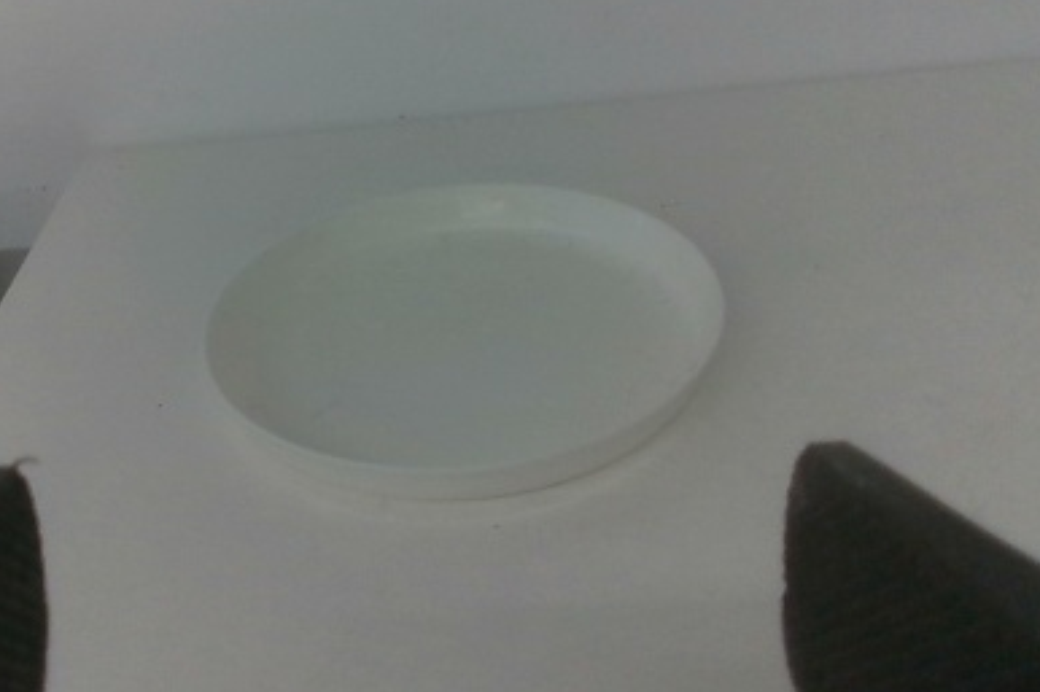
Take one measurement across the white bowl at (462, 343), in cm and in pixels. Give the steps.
Real size ≈ 17.9 cm
Edge pixels: (208, 341), (715, 341)
Apparent size = 715 - 208 = 507 px
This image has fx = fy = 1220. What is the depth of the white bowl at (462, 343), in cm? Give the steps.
Distance = focal length × real size / apparent size = 1220 × 17.9 / 507 = 43.1 cm
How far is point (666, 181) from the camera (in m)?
0.54
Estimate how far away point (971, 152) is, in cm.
52.9
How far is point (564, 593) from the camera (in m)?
0.34
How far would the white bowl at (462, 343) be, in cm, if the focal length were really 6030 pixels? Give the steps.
Distance = focal length × real size / apparent size = 6030 × 17.9 / 507 = 212.9 cm
